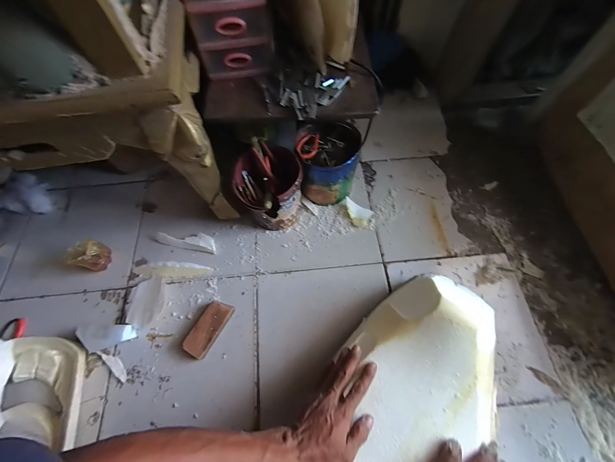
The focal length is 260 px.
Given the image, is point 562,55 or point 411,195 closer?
point 411,195

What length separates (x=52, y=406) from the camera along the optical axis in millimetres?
499

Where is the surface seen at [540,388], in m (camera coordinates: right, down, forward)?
(0.447, 0.302, 0.497)

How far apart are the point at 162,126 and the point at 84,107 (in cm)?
8.6

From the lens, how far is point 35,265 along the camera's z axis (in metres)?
0.63

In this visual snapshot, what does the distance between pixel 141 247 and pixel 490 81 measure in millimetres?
1125

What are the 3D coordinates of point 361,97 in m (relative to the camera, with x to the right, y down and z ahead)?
(0.104, -0.256, 0.498)

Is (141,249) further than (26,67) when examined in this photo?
Yes

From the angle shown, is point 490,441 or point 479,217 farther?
point 479,217

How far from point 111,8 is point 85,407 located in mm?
649

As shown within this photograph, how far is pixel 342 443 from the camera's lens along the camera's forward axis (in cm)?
35.0

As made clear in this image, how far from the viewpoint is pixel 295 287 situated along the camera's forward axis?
586 millimetres

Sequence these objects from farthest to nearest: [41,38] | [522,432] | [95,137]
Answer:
1. [522,432]
2. [95,137]
3. [41,38]

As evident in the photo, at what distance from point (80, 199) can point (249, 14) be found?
0.63 m

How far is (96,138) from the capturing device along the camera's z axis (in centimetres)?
36.6

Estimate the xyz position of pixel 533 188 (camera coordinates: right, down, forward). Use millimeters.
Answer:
(587, -111, 671)

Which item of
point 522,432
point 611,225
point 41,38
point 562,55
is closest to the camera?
point 41,38

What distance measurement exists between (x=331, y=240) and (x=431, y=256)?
0.778ft

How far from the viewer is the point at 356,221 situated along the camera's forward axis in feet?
2.11

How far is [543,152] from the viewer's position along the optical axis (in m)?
0.69

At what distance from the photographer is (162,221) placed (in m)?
0.67

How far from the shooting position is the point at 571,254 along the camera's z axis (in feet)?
2.01

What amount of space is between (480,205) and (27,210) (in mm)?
1149
